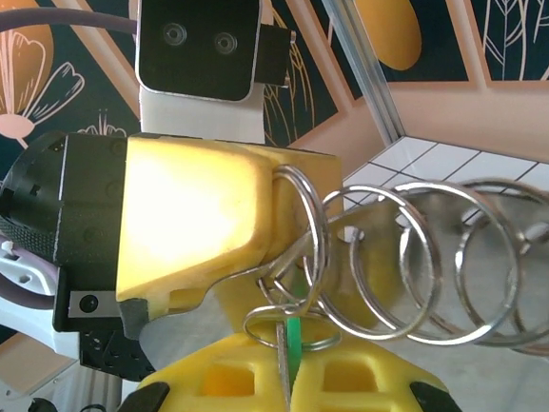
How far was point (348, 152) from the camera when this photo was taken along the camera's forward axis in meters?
0.834

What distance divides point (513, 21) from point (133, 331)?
1.855ft

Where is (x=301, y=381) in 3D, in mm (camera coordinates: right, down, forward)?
(5, 30, 64)

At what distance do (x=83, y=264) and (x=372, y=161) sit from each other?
2.347 ft

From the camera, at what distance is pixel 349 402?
58 millimetres

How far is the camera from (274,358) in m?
0.072

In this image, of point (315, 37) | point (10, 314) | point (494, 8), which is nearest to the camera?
point (10, 314)

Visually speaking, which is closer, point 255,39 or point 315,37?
point 255,39

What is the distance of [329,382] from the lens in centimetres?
7.0

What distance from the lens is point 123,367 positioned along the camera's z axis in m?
0.224

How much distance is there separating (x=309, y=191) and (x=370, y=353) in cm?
3.5

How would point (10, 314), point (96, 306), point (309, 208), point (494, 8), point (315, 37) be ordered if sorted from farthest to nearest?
1. point (315, 37)
2. point (494, 8)
3. point (10, 314)
4. point (96, 306)
5. point (309, 208)

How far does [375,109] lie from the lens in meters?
0.814

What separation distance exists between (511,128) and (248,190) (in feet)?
2.085

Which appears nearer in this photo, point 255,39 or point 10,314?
point 255,39

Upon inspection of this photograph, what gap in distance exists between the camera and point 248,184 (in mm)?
60

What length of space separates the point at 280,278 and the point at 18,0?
716mm

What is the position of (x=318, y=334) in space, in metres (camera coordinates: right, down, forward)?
(0.009, 0.026, 0.077)

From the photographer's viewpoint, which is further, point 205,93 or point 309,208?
point 205,93

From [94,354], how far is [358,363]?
20.1 cm

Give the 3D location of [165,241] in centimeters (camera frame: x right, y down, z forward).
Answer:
(-2.0, 0.6, 6.7)

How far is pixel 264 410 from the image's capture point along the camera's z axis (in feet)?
0.185

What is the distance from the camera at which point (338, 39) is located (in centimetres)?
75.3
